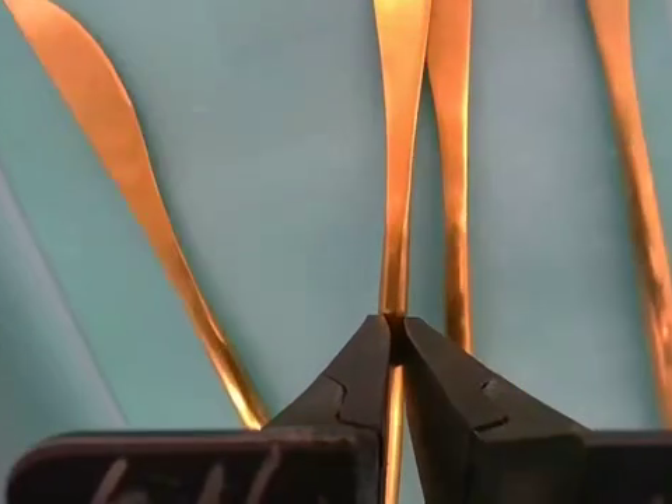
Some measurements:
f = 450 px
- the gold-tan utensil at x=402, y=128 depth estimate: 10.9 centimetres
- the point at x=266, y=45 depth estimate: 10.9 centimetres
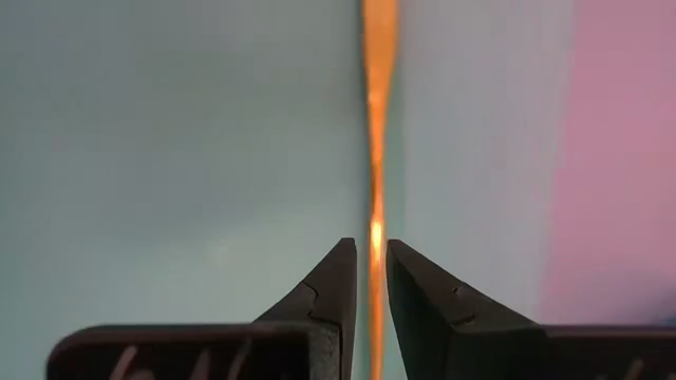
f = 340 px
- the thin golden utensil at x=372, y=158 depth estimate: 14.8 centimetres
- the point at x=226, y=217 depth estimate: 13.2 centimetres
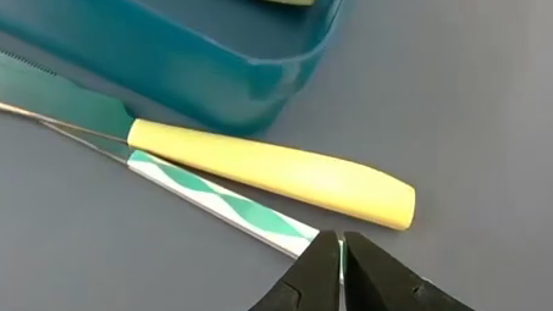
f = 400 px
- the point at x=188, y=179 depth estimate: 14.3 centimetres
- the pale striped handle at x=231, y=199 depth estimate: 14.3 centimetres
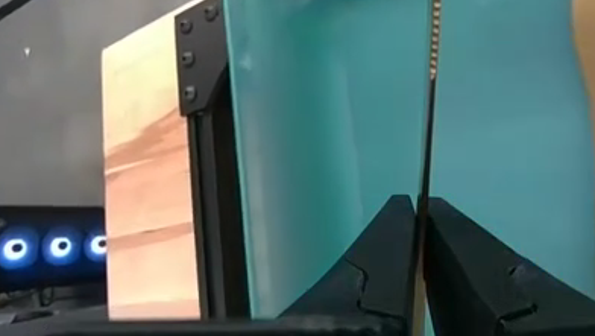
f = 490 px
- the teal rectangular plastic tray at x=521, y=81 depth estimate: 18.4 centimetres
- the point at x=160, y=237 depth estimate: 32.6 centimetres
